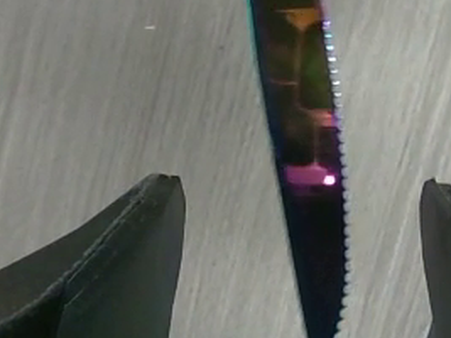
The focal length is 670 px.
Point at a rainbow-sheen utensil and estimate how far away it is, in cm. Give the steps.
Position in the image: (289, 27)
Endpoints: (263, 96), (337, 84)
Size in pixels = sqrt((337 - 263)^2 + (96 - 84)^2) = 75 px
Actual size ≈ 1.9 cm
Distance from the camera = focal length * actual size / size in pixels = 670 * 1.9 / 75 = 17.0 cm
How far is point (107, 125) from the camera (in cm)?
31.4
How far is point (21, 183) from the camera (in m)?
0.31
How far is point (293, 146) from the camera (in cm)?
16.6
